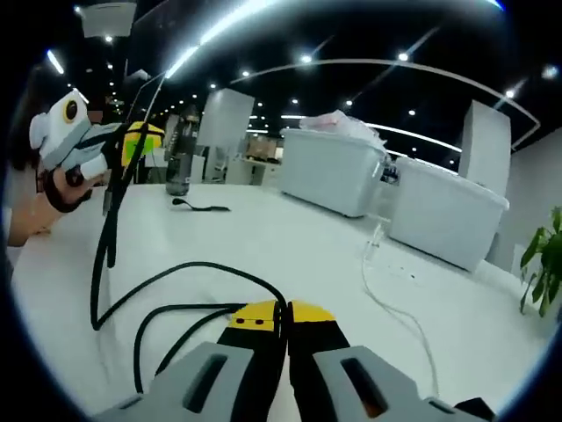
Query: What distance is there between pixel 365,241 and pixel 426,270 in centimetres?
Result: 17.9 cm.
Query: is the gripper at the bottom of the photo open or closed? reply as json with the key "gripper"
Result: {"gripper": "closed"}
Query: How far is pixel 224,227 located from the worktop at pixel 307,255 in centimetres?
Result: 16.4 cm.
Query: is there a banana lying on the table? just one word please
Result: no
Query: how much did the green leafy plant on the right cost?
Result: can't tell from the photo
